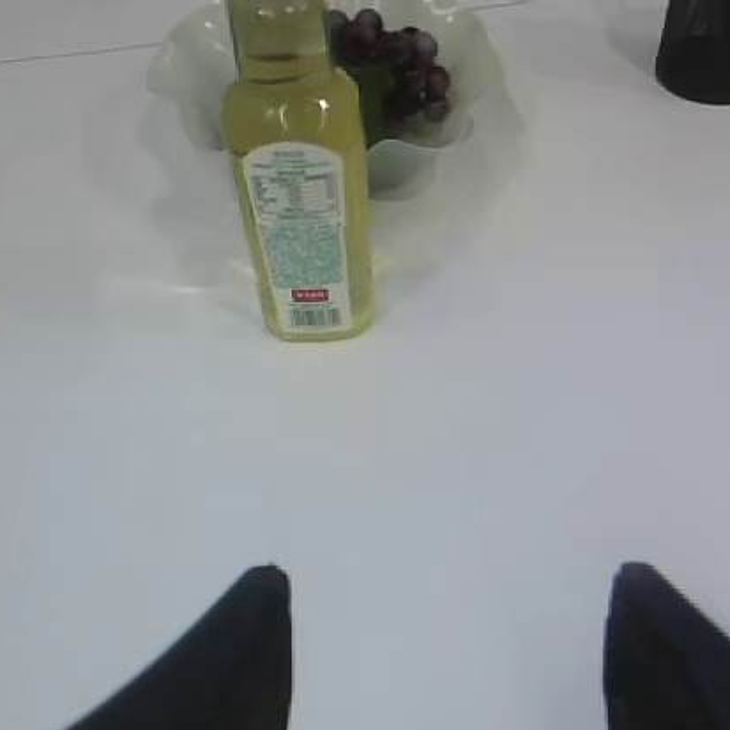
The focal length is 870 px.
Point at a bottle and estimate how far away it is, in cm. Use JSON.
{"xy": [299, 195], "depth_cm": 39.4}
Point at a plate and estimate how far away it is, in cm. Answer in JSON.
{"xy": [463, 128], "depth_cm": 53.6}
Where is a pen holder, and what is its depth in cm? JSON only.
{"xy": [723, 45], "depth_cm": 58.0}
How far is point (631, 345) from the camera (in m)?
0.469
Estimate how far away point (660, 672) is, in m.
0.094
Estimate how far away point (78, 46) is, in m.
0.661
